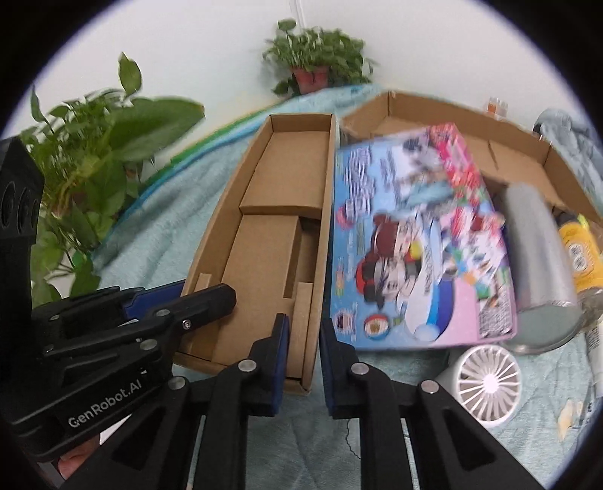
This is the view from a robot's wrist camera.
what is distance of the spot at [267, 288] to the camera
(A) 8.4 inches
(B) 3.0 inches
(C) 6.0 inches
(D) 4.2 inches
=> (C) 6.0 inches
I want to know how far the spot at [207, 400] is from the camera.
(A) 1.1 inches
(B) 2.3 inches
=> (B) 2.3 inches
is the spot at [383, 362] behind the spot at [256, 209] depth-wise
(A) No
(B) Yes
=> (A) No
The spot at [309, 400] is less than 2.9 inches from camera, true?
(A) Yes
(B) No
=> (B) No
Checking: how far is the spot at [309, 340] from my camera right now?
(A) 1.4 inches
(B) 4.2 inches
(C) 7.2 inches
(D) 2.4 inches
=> (B) 4.2 inches
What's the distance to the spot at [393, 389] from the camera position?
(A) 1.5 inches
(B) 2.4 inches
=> (B) 2.4 inches
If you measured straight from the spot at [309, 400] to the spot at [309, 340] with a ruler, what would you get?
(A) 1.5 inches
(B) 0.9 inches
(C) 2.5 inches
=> (C) 2.5 inches
